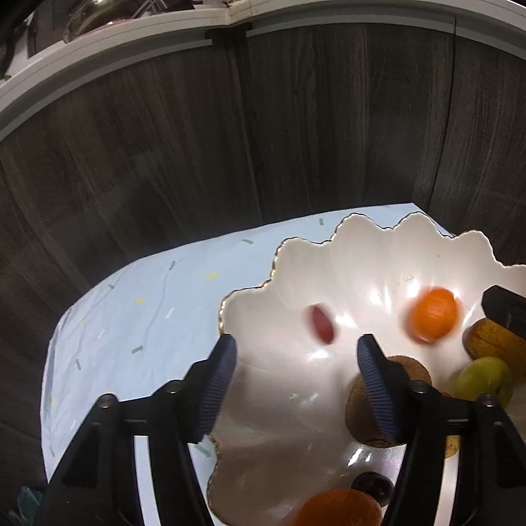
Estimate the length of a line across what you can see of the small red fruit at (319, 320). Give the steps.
Actual span ≈ 3.7 cm
Opposite edges: (311, 305), (331, 344)
Span in the image = √((331 - 311)² + (344 - 305)²) = 44 px
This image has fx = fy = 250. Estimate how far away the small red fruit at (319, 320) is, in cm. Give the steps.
Depth = focal length · actual span / span in the image = 250 · 3.7 / 44 = 21.0 cm
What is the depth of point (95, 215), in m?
0.288
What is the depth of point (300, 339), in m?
0.194
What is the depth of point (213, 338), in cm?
21.5
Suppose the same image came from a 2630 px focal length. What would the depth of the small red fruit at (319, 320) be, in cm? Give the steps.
Depth = focal length · actual span / span in the image = 2630 · 3.7 / 44 = 221.2 cm
